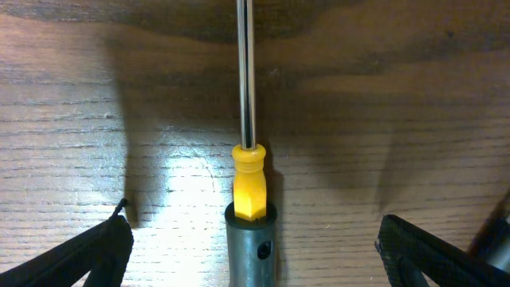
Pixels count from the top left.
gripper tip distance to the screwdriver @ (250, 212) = 0.017 meters.
